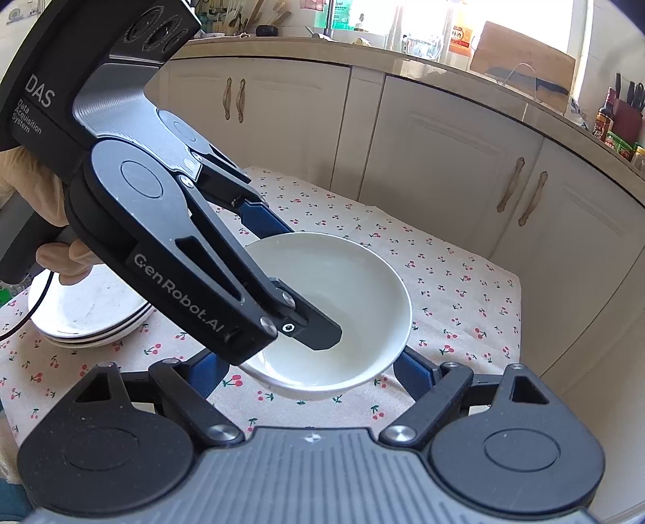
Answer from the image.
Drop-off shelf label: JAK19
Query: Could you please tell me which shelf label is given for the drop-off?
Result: Shelf label JAK19
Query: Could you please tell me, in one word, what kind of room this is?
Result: Kitchen
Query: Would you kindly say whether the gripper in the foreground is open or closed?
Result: The gripper in the foreground is open.
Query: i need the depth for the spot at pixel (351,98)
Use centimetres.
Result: 62.6 centimeters
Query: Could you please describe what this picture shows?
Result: A white bowl is between the jaws of a black gripper, above a table with a patterned cloth and a stack of plates, while another black gripper reaches in from the left in front of cream cabinets.
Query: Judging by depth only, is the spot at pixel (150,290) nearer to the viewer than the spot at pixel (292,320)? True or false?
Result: True
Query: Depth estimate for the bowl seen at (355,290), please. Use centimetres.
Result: 17.9 centimeters
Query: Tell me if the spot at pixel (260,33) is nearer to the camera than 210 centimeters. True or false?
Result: True
